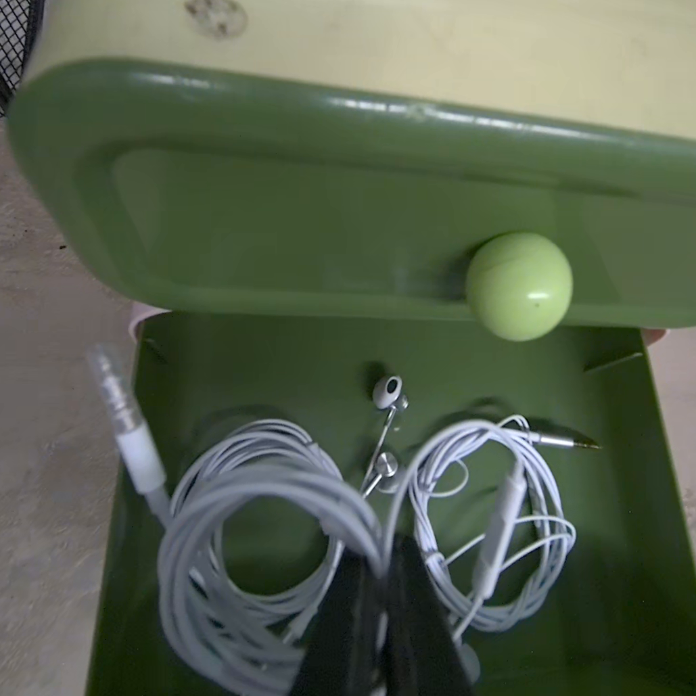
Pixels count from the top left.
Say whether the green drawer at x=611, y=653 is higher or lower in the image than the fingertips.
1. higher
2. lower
2
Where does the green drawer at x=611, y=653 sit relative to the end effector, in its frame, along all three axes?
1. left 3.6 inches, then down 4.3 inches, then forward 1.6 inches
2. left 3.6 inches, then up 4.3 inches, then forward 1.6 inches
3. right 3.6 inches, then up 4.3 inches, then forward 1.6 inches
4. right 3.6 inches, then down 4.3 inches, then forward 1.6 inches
4
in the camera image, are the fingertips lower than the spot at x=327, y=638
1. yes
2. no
2
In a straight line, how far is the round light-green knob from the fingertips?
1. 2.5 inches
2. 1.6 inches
1
